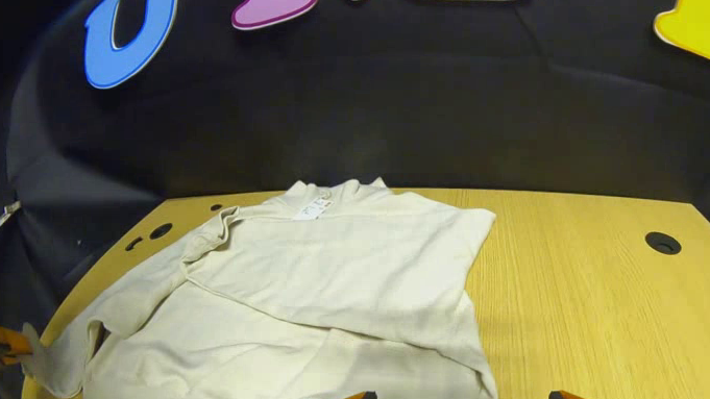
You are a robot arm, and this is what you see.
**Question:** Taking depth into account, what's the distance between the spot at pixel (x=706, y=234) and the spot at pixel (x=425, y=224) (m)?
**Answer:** About 0.436 meters.

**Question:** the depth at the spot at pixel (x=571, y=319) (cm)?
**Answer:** About 24.2 centimeters.

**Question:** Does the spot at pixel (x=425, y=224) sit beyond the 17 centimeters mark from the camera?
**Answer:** Yes.

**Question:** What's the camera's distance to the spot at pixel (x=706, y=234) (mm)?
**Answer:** About 286 millimeters.

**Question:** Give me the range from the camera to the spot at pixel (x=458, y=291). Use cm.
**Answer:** About 28.9 centimeters.

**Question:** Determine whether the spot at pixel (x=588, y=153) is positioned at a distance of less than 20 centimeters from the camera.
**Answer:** No.

